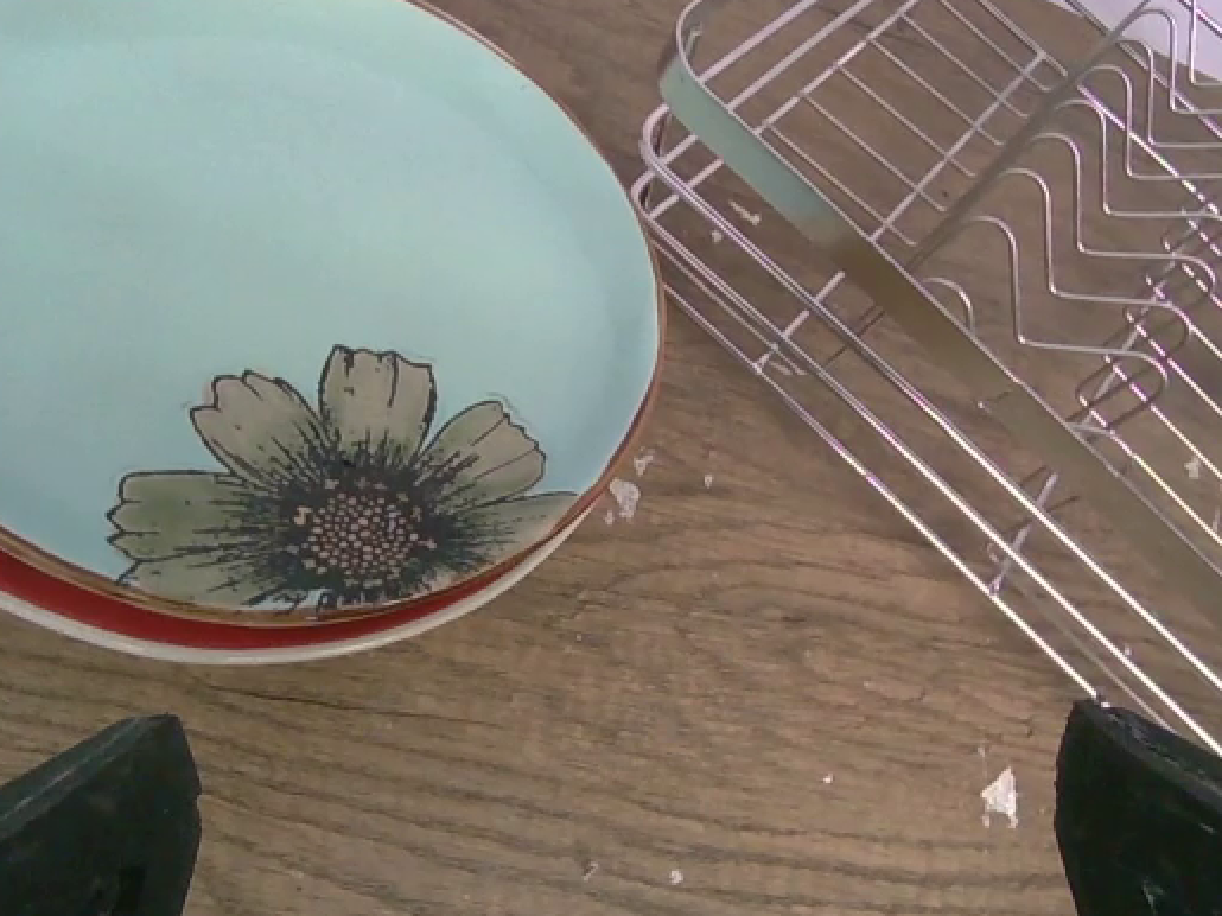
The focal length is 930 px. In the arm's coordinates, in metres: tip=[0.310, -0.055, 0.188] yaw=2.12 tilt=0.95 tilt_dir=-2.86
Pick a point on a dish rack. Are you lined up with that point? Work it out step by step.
Dish rack: pixel (1040, 264)
Where the gripper would land, going straight down: (397, 846)
Error right in the picture ≈ 0.272 m
Error up in the picture ≈ 0.250 m
Picture right, in the arm's axes = (cos(yaw), sin(yaw)) = (cos(2.12), sin(2.12)) = (-0.522, 0.853)
Picture up, in the arm's axes = (-sin(yaw), cos(yaw)) = (-0.853, -0.522)
Move = error right * picture right + error up * picture up = 0.272 * (-0.522, 0.853) + 0.250 * (-0.853, -0.522) = (-0.355, 0.102) m
Target = tip + move = (0.310, -0.055) + (-0.355, 0.102) = (-0.045, 0.047) m
Length of the move = sqrt((-0.355)^2 + 0.102^2) = 0.369 m
Lined up (within 0.02 m)? 0.369 >= 0.02, so no
